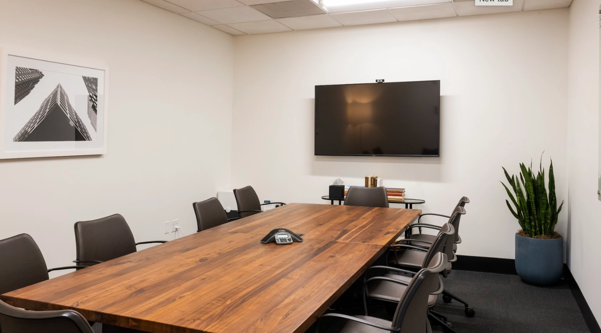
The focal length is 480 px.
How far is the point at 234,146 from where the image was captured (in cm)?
659

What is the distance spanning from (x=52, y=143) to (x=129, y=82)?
1.13m

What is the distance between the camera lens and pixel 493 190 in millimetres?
5309

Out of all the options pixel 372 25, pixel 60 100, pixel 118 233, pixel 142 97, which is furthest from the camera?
pixel 372 25

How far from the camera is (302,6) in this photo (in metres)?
5.06

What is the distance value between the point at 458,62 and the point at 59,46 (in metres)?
4.04

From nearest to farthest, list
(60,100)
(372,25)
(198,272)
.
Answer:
(198,272)
(60,100)
(372,25)

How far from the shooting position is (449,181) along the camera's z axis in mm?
5495

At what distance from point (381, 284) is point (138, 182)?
2.91 meters

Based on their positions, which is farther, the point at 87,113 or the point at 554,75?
the point at 554,75

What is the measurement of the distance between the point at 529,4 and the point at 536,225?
7.23 feet

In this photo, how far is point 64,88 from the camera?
4010 mm

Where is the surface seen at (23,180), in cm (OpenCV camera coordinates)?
(-214, 11, 368)

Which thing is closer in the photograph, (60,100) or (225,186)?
(60,100)

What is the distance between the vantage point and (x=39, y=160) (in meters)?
3.83

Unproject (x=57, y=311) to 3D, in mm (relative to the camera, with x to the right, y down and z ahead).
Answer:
(-752, 448, 1467)

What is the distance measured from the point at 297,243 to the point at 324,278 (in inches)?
30.7

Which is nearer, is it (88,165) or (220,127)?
(88,165)

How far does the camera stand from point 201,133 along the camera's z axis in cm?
594

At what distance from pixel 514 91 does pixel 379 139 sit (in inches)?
60.7

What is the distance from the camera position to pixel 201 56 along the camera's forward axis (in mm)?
5885

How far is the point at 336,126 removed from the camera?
5965 millimetres

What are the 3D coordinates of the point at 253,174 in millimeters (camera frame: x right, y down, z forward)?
(-638, 105, 6478)
